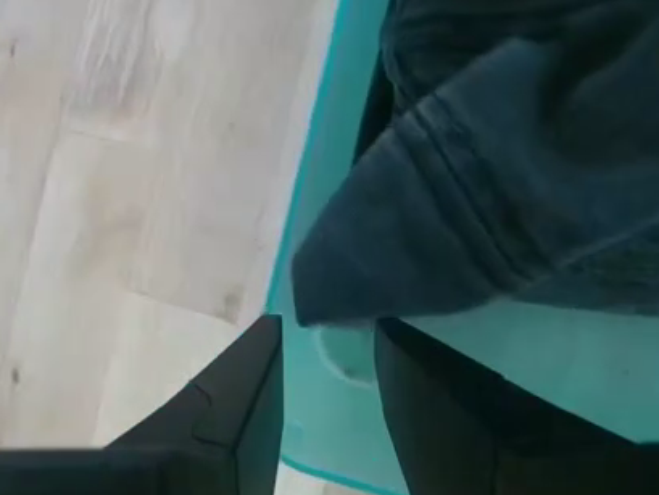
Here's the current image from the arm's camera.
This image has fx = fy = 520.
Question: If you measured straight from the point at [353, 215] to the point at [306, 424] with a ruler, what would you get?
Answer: 102 millimeters

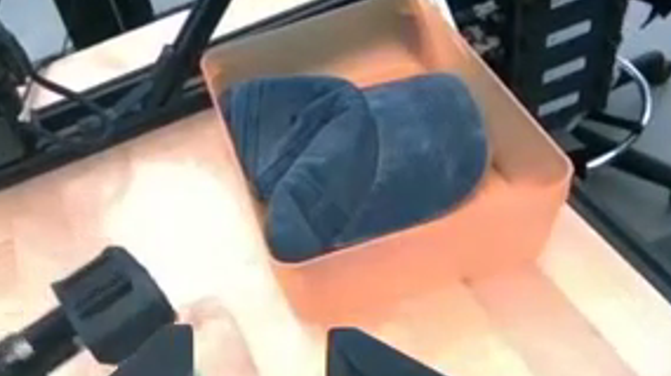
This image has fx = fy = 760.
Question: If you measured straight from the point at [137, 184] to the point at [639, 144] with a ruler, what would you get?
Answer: 1438 millimeters

